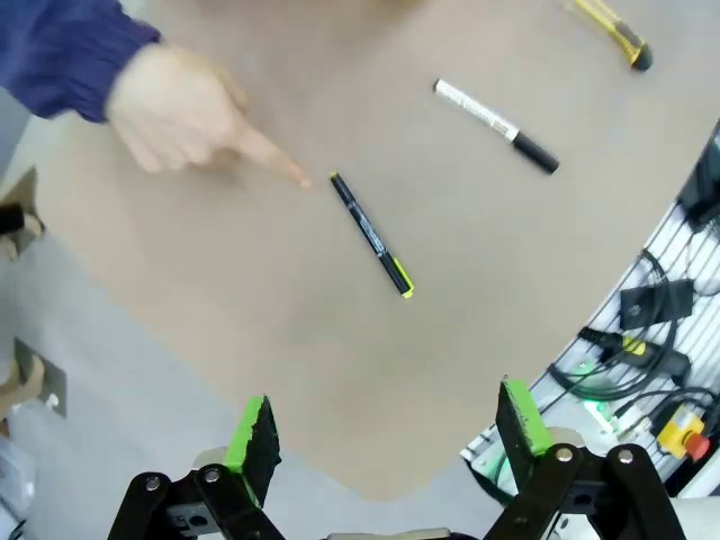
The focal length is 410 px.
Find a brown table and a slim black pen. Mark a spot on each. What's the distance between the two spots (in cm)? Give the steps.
Brown table: at (282, 339), depth ≈ 39.7 cm
Slim black pen: at (371, 235), depth ≈ 36.2 cm
Offset in the image plane ≈ 13.2 cm
Depth offset = 39.7 - 36.2 = 3.5 cm
Straight-line distance = sqrt(offset in the image plane^2 + depth offset^2) = sqrt(13.2^2 + 3.5^2) = 13.7 cm
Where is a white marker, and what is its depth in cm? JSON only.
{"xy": [495, 126], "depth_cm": 34.2}
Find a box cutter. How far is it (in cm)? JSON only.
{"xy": [613, 32], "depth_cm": 31.0}
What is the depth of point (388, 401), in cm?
40.2
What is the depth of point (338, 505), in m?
1.425
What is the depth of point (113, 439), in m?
1.501
